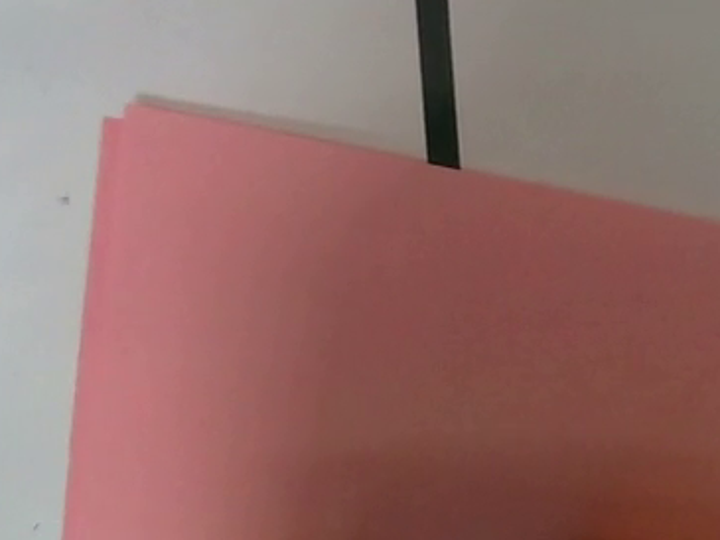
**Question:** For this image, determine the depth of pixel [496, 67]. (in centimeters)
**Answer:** 8.9 cm

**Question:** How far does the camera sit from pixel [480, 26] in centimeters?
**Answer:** 8.9 cm

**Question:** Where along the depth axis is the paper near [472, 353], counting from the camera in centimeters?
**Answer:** 9.2 cm

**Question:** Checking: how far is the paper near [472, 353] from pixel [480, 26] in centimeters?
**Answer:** 3.8 cm

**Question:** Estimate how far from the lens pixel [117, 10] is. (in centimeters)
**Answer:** 10.6 cm

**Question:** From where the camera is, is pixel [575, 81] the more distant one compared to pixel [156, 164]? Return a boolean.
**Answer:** false

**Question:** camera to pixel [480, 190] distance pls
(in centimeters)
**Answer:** 9.0 cm

